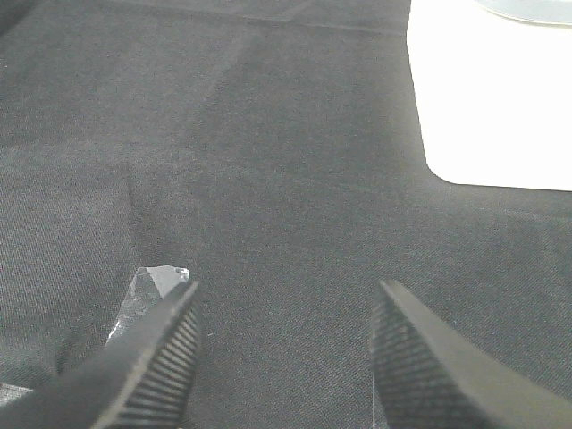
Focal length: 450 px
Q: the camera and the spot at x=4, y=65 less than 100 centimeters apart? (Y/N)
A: Y
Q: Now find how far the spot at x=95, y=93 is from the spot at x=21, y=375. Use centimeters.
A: Somewhere around 35.2 centimeters.
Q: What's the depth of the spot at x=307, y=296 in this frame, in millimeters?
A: 399 millimeters, roughly.
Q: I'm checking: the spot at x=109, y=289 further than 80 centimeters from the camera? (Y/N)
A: N
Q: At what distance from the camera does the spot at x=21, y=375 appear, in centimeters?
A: The spot at x=21, y=375 sits about 35.5 centimeters away.
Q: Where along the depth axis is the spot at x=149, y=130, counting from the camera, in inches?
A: Somewhere near 21.0 inches.
